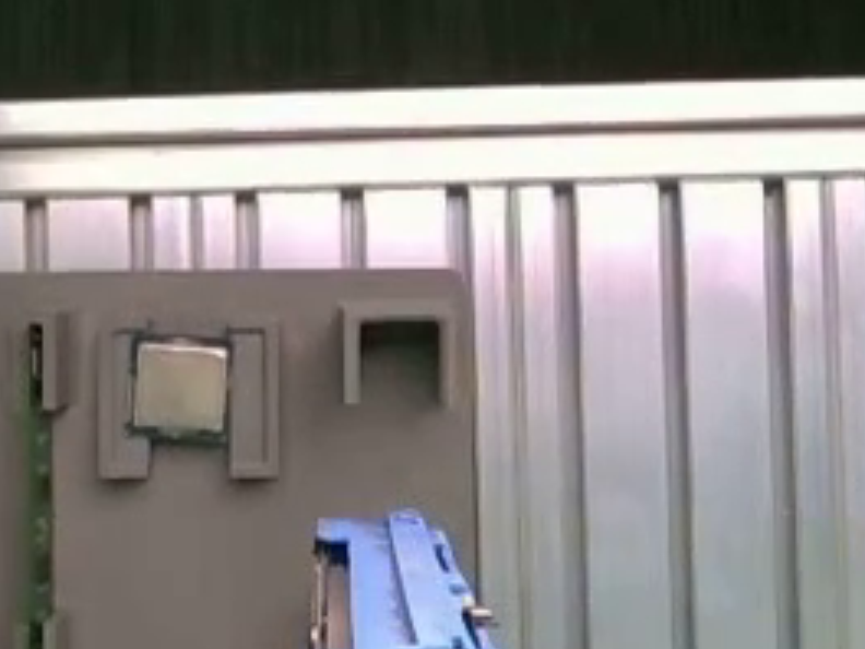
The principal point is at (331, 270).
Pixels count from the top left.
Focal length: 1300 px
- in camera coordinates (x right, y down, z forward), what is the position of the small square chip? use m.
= (-0.056, 0.043, 0.464)
